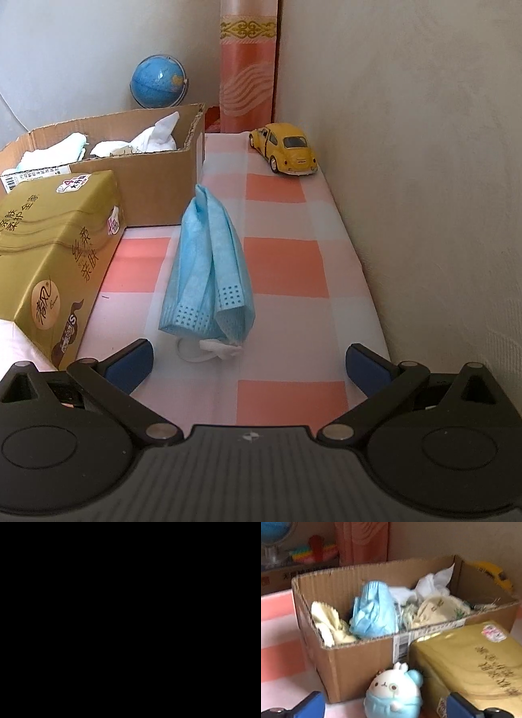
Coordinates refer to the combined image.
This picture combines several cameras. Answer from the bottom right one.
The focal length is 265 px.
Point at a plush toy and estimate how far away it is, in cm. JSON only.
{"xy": [394, 700], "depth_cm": 18.8}
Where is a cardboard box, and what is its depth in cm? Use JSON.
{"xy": [355, 657], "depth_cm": 20.6}
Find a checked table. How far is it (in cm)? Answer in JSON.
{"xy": [273, 651], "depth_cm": 29.2}
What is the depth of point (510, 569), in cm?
42.5
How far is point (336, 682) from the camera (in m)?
0.216
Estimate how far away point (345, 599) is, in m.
0.324
